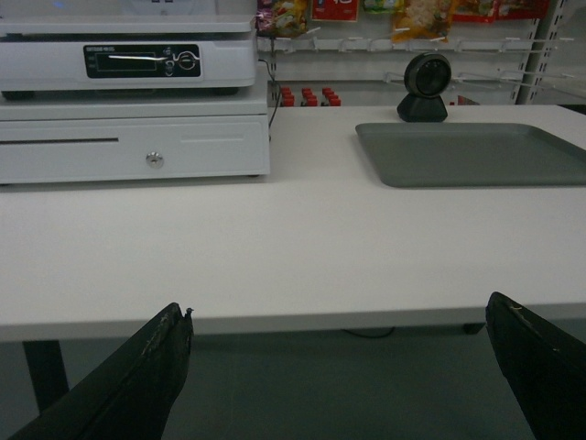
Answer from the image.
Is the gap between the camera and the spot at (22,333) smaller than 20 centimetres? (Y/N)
N
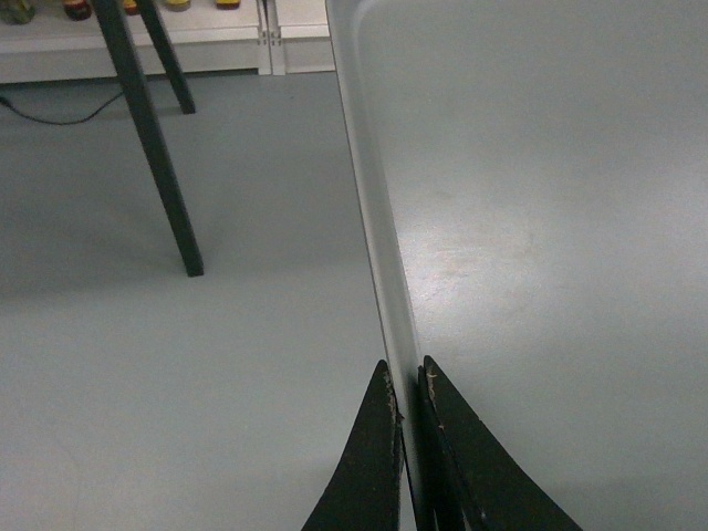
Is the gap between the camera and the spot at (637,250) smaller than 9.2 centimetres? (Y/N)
N
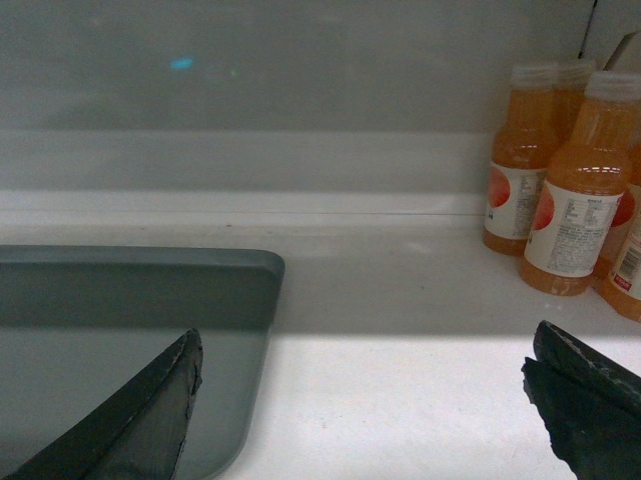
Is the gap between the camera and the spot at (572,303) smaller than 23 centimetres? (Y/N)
N
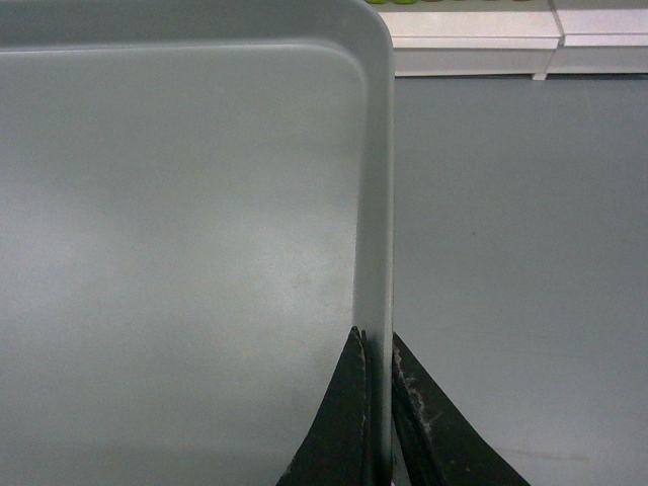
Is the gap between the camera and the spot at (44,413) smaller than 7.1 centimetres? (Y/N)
N
